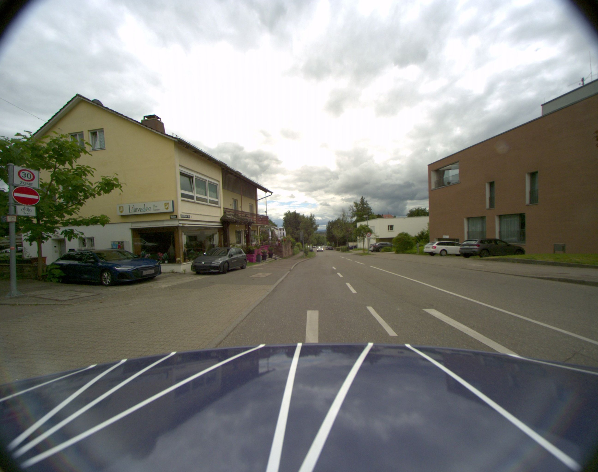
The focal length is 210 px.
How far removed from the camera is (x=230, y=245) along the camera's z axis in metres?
16.1

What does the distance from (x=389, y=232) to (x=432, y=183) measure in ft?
78.1

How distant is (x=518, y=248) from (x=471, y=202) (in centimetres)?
777

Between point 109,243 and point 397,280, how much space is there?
15.4 meters

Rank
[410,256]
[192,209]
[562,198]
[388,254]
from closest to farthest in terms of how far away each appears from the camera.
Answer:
[192,209]
[562,198]
[410,256]
[388,254]

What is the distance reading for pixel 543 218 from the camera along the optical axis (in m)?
16.2

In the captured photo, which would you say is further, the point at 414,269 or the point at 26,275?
the point at 414,269

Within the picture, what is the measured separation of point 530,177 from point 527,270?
12.2 m

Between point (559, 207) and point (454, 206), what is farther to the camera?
point (454, 206)

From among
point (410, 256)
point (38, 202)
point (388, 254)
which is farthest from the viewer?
point (388, 254)

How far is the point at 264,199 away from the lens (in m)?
25.5

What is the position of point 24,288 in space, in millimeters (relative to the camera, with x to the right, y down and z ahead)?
(-10116, 1827, 7701)

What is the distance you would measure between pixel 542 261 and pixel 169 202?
65.2 feet

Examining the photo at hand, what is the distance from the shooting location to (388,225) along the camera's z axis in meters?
49.6

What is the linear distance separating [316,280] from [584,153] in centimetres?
2020

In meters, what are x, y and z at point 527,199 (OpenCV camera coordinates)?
(18.63, -3.22, 17.18)

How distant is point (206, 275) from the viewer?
11.6 m

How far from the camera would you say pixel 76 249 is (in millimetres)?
12518

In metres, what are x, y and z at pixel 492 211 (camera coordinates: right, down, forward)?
(18.13, -2.49, 19.76)

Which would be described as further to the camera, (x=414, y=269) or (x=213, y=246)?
(x=213, y=246)

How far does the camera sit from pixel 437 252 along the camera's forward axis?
65.4ft

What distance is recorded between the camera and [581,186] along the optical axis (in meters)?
14.1

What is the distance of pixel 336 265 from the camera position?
15.8 meters
